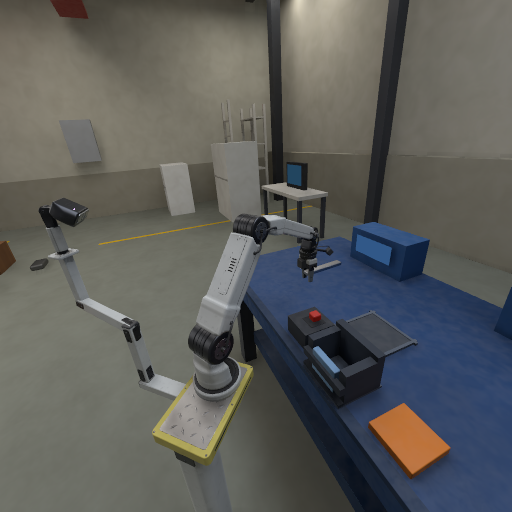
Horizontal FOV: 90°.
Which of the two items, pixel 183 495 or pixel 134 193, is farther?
pixel 134 193

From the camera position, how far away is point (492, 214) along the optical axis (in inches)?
120.32

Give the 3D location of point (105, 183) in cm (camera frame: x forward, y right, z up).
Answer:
(670.2, -394.0, 189.8)

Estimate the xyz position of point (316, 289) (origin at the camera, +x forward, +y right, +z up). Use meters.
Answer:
(1.431, 0.338, -0.187)

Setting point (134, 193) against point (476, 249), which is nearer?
point (476, 249)

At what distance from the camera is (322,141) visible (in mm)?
5855

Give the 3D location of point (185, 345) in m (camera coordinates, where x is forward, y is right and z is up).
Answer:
(2.291, -0.631, -0.801)

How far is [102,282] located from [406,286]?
358.8cm

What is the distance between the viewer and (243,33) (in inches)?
263.79

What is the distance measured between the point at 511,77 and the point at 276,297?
3.707m

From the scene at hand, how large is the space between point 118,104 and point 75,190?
2.388 m

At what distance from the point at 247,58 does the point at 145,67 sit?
2678 millimetres

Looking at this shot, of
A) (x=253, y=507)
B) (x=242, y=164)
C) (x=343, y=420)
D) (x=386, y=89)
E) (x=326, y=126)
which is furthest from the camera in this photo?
(x=326, y=126)

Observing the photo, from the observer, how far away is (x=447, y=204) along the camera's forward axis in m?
3.498

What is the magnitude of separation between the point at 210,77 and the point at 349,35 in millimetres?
3700

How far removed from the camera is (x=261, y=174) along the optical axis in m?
8.270

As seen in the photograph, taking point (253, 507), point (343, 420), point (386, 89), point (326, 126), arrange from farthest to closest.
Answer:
1. point (326, 126)
2. point (386, 89)
3. point (253, 507)
4. point (343, 420)

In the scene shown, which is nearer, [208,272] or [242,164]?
[208,272]

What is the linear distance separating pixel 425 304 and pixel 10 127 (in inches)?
323.90

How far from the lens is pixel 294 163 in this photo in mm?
4473

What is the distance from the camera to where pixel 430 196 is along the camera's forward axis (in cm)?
368.7

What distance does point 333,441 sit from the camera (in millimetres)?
1241

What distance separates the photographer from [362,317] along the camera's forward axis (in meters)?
1.178
